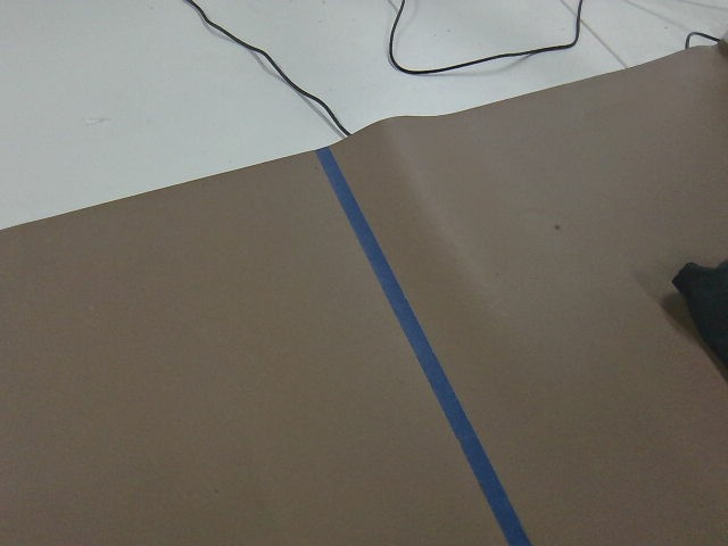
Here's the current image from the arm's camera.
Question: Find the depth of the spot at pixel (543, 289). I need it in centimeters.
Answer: 32.1 cm

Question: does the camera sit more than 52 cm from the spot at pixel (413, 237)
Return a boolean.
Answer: false

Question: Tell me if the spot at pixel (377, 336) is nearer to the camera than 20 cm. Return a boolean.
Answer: false

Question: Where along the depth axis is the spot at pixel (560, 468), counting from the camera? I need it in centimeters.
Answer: 26.7 cm

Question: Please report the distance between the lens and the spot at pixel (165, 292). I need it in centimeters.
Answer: 30.6 cm

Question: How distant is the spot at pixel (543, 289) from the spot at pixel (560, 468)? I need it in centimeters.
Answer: 10.4 cm

